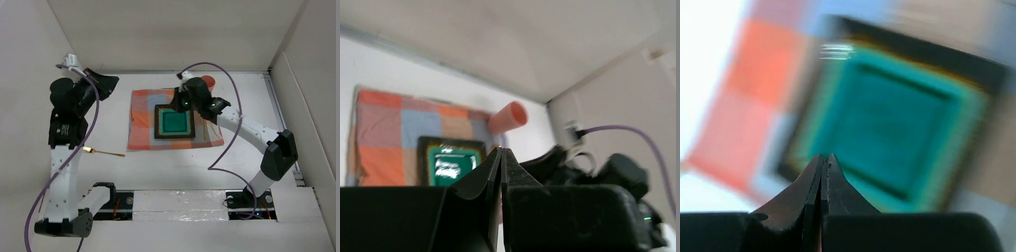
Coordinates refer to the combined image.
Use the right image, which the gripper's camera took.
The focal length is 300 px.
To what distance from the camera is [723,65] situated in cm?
42.5

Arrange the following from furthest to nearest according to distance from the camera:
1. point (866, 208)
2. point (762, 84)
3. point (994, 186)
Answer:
point (762, 84)
point (994, 186)
point (866, 208)

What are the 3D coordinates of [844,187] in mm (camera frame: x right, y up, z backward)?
(-1, -21, -99)

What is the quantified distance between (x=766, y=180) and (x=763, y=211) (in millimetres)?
318

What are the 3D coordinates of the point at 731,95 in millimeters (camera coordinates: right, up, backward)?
(-165, 44, -413)

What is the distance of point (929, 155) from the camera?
318 mm

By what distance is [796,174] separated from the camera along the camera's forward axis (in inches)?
14.45

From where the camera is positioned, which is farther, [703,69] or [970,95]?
[703,69]

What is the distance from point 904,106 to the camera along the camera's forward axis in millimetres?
330

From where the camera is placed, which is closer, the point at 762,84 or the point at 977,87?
the point at 977,87

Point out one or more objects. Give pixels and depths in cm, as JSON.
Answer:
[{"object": "plate", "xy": [901, 119], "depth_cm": 33.0}]

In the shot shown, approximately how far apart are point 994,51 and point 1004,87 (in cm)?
3.8

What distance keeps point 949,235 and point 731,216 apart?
2.5cm

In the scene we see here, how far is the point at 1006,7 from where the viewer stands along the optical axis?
30.1 centimetres

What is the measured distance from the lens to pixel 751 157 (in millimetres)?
392

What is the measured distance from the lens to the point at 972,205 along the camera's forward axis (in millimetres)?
301

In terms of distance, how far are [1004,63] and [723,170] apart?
0.37 meters

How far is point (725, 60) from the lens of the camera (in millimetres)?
425
